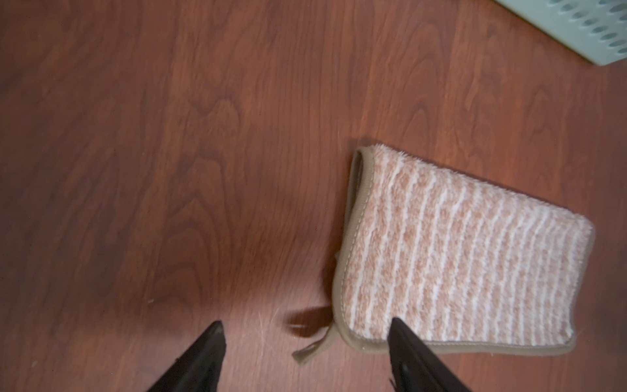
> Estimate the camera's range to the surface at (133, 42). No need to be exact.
around 0.11 m
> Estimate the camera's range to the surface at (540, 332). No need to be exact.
around 0.19 m
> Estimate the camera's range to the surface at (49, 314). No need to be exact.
around 0.10 m
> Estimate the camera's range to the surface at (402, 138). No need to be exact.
around 0.16 m
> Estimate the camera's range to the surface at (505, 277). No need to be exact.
around 0.18 m
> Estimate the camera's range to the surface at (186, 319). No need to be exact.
around 0.12 m
